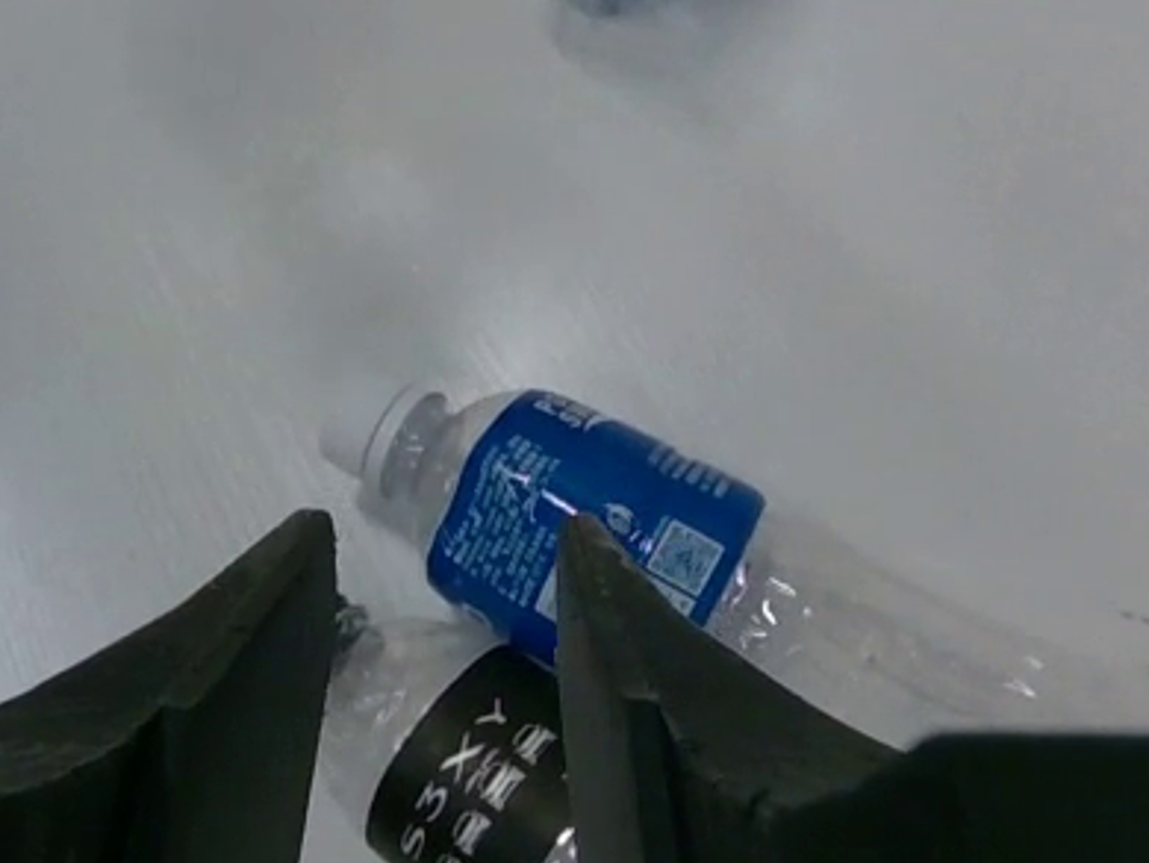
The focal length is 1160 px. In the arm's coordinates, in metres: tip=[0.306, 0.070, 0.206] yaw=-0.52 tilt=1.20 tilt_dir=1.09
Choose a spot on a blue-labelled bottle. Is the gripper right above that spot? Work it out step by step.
Blue-labelled bottle: at (481, 481)
Spot straight below the gripper: (512, 660)
Error right in the image ≈ -0.007 m
Error up in the image ≈ 0.042 m
Image right, in the arm's axes = (cos(yaw), sin(yaw)) = (cos(-0.52), sin(-0.52)) = (0.868, -0.497)
Image up, in the arm's axes = (-sin(yaw), cos(yaw)) = (0.497, 0.868)
Move = error right × image right + error up × image up = -0.007 × (0.868, -0.497) + 0.042 × (0.497, 0.868) = (0.015, 0.040) m
New position = tip + move = (0.306, 0.070) + (0.015, 0.040) = (0.321, 0.110) m
Distance to move = √(0.015² + 0.040²) = 0.043 m
Lined up (within 0.02 m)? 0.043 ≥ 0.02, so no
